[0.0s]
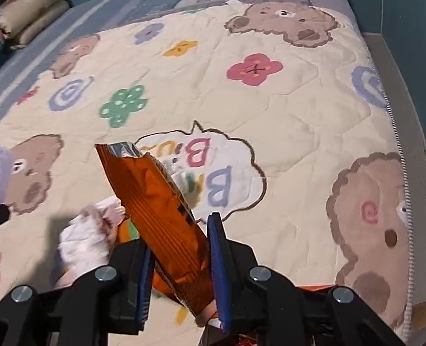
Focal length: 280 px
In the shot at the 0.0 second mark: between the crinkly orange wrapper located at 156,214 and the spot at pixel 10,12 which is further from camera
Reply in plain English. Of the crinkly orange wrapper located at 156,214 and the spot at pixel 10,12, the more remote from the camera is the spot at pixel 10,12.
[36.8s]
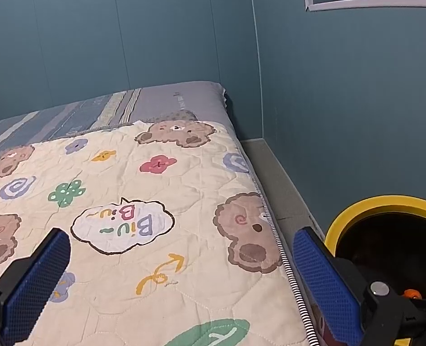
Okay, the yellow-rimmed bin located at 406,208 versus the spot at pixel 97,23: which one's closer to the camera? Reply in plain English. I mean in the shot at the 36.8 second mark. Measured from the camera, the closer of the yellow-rimmed bin located at 406,208 and the spot at pixel 97,23 is the yellow-rimmed bin located at 406,208.
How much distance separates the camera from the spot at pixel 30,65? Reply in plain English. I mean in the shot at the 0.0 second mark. Seen from the camera, the spot at pixel 30,65 lies at a depth of 0.940 meters.
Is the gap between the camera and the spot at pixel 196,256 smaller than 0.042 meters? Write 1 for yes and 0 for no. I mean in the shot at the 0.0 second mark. 0
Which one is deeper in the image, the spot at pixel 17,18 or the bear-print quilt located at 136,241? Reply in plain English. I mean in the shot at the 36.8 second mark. Given the bear-print quilt located at 136,241 and the spot at pixel 17,18, the farther one from the lens is the spot at pixel 17,18.
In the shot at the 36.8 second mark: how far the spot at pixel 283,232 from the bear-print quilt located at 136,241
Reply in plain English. The real-world distance between the spot at pixel 283,232 and the bear-print quilt located at 136,241 is approximately 0.838 meters.
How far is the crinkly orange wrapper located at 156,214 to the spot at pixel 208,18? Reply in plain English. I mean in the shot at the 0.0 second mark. A straight line from the crinkly orange wrapper located at 156,214 to the spot at pixel 208,18 would be 0.570 meters long.
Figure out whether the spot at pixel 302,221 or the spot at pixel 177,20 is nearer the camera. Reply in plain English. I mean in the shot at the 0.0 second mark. Comparing how far the spot at pixel 177,20 and the spot at pixel 302,221 are from the camera, the nearer is the spot at pixel 302,221.
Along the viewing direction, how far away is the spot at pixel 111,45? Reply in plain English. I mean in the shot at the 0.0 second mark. The spot at pixel 111,45 sits 0.615 meters from the camera.
